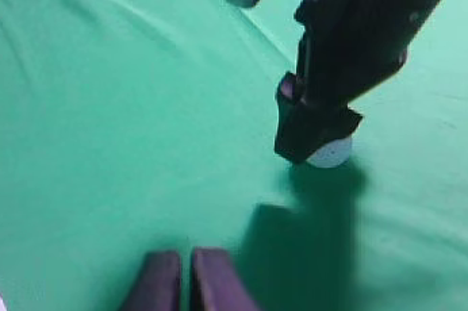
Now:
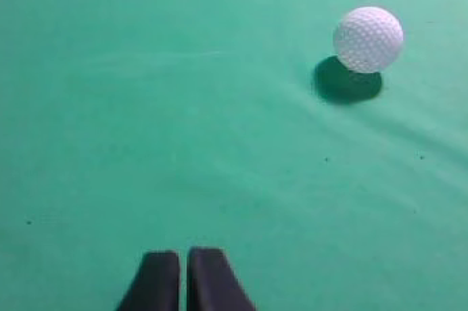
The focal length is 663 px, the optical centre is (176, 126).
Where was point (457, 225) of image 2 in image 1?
[416, 297]
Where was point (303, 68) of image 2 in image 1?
[280, 174]
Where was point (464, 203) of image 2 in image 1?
[421, 276]
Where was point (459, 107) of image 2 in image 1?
[410, 184]
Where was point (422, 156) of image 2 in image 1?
[384, 238]
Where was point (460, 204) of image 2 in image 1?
[417, 278]
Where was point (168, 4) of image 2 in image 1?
[162, 135]
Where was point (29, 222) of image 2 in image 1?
out of view
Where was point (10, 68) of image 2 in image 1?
[48, 228]
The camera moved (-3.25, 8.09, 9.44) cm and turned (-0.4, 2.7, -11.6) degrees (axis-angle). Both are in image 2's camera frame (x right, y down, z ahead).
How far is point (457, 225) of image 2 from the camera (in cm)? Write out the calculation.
In image 1: (416, 297)
Lens distortion: small
With the camera's turn undone = (416, 297) rotated by (0.4, -2.7, 11.6) degrees = (343, 331)
Shift in x = 343 - 457 = -114 px
Pixels from centre = 343 - 176 = 167 px
Depth = (focal length * move right - pixels from centre * move ahead) / shift = (663 * (-3.25) - 167 * 9.44) / (-114) = (-2154.75 - 1576.48) / (-114) = -3731.23 / (-114) = 32.7 cm
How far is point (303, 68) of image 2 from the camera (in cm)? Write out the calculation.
In image 1: (280, 174)
Lens distortion: small
With the camera's turn undone = (280, 174) rotated by (0.4, -2.7, 11.6) degrees = (237, 186)
Shift in y = 186 - 68 = 118 px
Pixels from centre = 186 - 126 = 60 px
Depth = (focal length * move down - pixels from centre * move ahead) / shift = (663 * 8.09 - 60 * 9.44) / 118 = (5363.67 - 566.4) / 118 = 4797.27 / 118 = 40.7 cm
